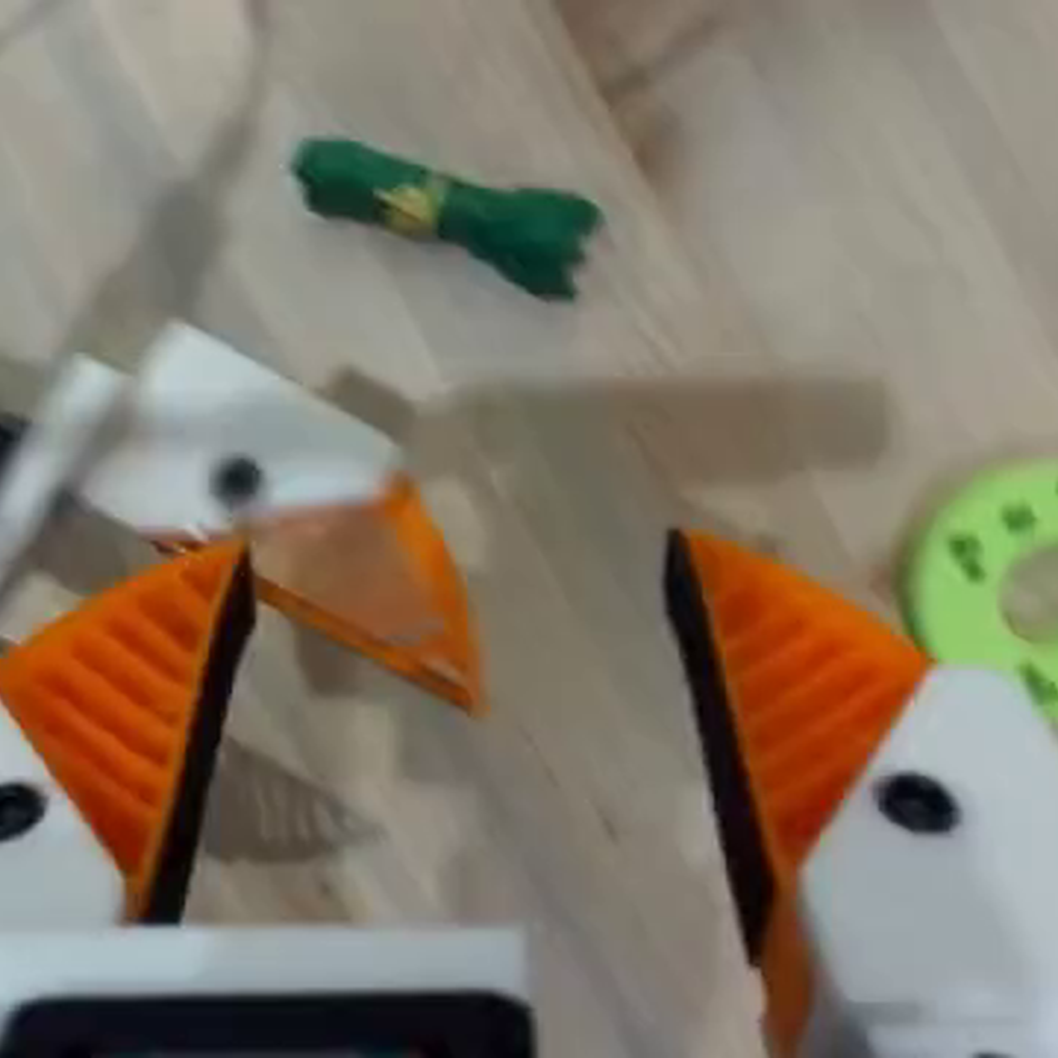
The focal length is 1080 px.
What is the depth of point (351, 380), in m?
0.38
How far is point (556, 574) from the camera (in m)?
0.38
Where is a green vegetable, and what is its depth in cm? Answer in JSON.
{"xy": [448, 207], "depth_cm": 34.8}
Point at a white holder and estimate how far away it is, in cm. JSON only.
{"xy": [230, 442], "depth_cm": 21.0}
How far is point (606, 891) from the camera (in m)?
0.39
